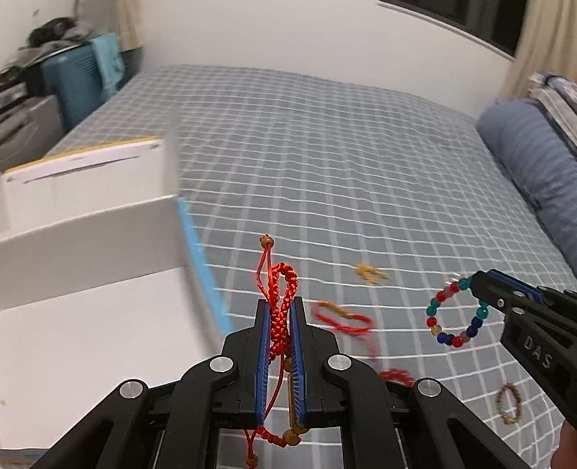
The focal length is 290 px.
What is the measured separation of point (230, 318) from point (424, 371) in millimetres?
252

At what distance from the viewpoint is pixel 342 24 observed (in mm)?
899

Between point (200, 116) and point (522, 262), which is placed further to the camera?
point (200, 116)

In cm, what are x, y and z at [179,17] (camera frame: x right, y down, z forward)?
(-43.3, -88.7, 87.1)

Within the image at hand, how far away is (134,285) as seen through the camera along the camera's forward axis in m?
0.34

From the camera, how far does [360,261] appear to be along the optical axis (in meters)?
0.43

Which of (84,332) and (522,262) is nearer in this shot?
(84,332)

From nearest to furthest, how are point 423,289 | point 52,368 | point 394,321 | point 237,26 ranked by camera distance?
point 52,368 < point 394,321 < point 423,289 < point 237,26

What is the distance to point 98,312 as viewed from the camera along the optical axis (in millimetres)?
297

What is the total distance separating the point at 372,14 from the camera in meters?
0.86

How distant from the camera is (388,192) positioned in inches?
23.88

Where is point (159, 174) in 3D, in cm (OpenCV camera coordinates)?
(-23.5, -11.2, 48.6)

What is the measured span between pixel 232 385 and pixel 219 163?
0.58m

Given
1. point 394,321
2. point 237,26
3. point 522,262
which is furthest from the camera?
point 237,26

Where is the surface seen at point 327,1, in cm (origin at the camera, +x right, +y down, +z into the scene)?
(15.7, -89.3, 83.7)

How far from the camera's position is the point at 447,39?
0.87 m

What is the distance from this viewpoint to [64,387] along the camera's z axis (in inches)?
8.59

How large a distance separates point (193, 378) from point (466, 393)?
1.219ft

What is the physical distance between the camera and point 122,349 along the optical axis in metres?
0.27

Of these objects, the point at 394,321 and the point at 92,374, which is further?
the point at 394,321

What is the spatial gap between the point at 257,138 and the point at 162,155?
28.9 centimetres

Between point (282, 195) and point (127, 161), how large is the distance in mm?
296

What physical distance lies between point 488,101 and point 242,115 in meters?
1.14
